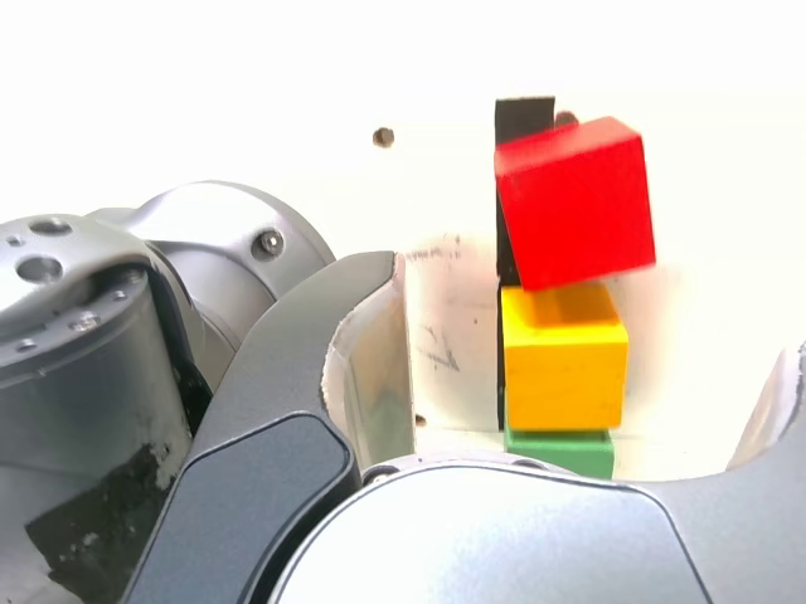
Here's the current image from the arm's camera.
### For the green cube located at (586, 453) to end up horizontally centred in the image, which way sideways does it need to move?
left

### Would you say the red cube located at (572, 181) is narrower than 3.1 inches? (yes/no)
yes

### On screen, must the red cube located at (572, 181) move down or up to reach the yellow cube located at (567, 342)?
down

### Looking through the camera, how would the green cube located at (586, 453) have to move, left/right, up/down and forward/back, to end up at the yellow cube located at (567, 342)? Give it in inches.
0.6 inches left, 1.7 inches up, 0.8 inches back

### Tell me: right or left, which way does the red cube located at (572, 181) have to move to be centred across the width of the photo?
left

